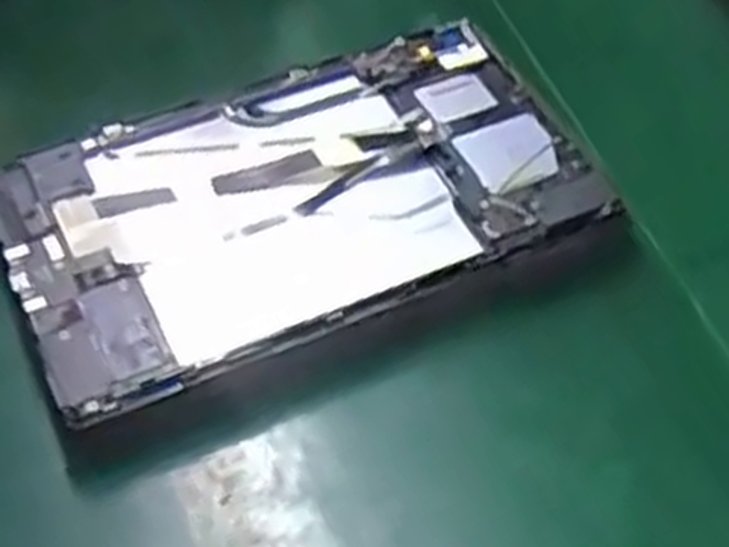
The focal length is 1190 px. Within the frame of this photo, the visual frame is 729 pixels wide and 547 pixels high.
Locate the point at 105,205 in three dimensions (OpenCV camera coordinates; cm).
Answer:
(-10.9, -2.9, 51.5)

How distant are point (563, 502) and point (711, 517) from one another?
55 mm

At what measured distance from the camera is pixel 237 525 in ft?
1.434

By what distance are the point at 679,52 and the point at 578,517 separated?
0.456 meters

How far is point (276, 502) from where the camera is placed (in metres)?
0.443

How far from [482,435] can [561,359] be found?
0.161ft

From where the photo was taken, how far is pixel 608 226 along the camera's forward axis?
501 mm

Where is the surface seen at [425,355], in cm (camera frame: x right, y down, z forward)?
(2.5, 3.3, 48.3)

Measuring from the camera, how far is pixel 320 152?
528 millimetres

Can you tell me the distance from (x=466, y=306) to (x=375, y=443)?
0.070 meters

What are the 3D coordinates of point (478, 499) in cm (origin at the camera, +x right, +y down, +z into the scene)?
(4.2, 8.4, 44.3)

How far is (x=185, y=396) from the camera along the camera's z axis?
45.8 cm

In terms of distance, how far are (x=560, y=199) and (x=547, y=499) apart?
133 millimetres

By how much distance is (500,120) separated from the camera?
0.544m

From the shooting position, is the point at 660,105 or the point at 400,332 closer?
the point at 400,332

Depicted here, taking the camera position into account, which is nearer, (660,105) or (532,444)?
(532,444)

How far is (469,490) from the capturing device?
44.6cm

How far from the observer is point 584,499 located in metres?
0.445

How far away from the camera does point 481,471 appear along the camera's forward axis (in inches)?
17.77

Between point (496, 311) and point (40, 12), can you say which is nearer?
point (496, 311)

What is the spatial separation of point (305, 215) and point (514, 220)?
0.292 ft
